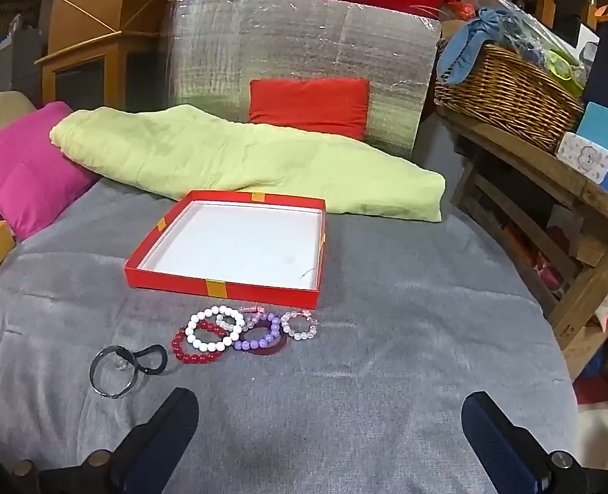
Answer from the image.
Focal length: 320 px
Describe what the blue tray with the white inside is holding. The tray is red, and it's empty.
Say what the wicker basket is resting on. A wooden table
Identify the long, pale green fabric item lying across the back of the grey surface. A folded blanket
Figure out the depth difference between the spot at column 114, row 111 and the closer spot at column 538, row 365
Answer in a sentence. The additional distance from the camera to the spot at column 114, row 111, beyond the spot at column 538, row 365, is 310 mm.
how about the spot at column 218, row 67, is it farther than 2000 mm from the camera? no
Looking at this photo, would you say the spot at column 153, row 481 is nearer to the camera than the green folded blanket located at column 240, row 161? yes
